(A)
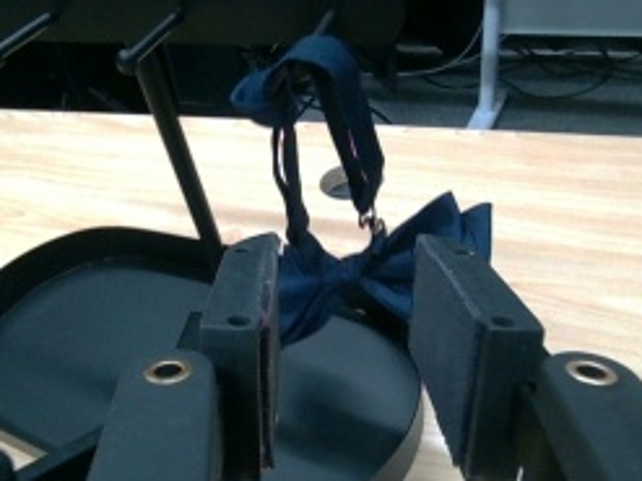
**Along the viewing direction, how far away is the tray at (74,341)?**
34.9cm

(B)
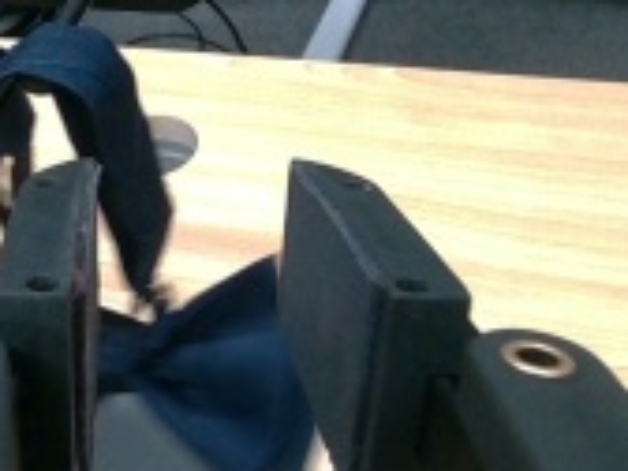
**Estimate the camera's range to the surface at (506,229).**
36.3cm

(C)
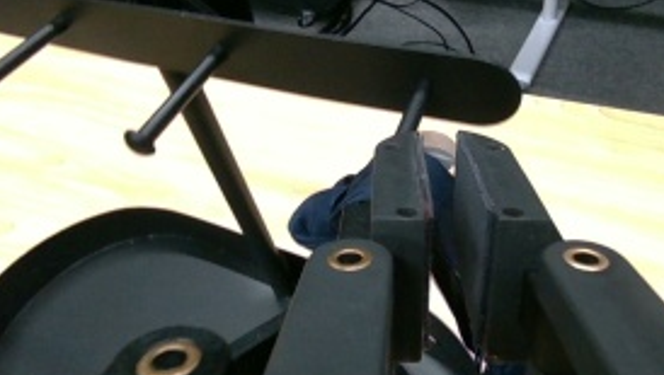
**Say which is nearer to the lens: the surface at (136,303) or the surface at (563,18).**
the surface at (136,303)

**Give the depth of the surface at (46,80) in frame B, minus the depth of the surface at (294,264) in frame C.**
-15.9cm

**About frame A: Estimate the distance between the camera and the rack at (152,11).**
23.2cm

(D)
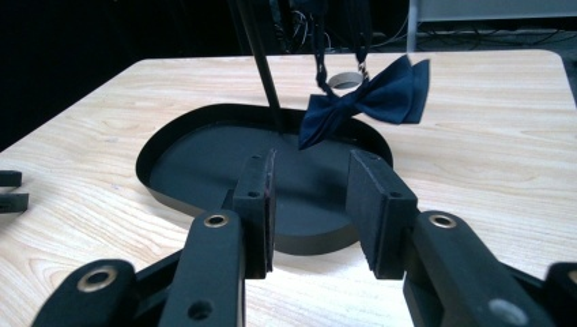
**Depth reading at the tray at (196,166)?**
35.6cm

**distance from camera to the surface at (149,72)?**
63.5cm

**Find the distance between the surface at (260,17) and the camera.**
153.8cm

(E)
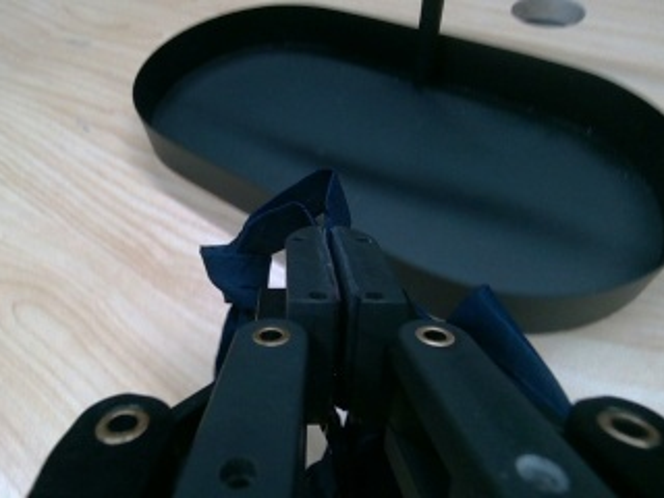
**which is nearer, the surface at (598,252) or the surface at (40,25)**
the surface at (598,252)

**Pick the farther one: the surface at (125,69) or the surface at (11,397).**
the surface at (125,69)

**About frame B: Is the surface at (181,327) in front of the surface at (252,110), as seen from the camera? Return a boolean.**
true

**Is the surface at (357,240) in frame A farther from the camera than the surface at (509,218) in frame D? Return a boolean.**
true

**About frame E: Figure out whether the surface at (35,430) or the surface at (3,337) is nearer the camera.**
the surface at (35,430)

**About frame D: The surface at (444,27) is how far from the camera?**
170.7cm

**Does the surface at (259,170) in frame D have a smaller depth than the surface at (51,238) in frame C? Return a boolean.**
true

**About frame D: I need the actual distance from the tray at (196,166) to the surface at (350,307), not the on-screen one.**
23.5cm

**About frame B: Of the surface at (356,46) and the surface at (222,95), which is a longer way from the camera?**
the surface at (356,46)

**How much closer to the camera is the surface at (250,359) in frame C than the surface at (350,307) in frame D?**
13.7cm

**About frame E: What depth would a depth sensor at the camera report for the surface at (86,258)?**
21.5cm

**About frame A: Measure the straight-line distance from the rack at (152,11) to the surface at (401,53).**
192.2cm

